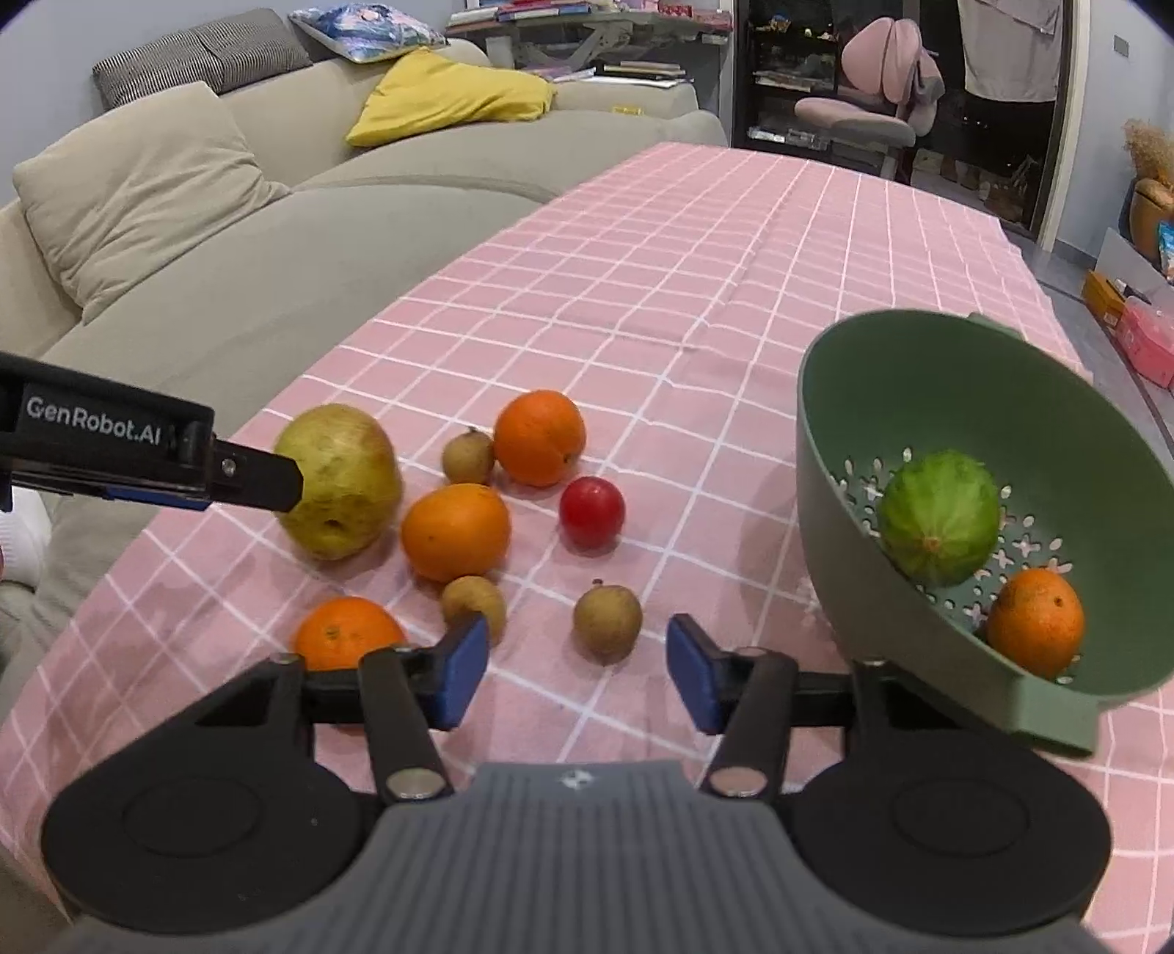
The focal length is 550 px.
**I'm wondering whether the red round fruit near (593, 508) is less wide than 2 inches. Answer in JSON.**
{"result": true}

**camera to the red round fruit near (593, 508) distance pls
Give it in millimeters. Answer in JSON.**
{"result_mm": 219}

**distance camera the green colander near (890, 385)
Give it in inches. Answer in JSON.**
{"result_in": 9}

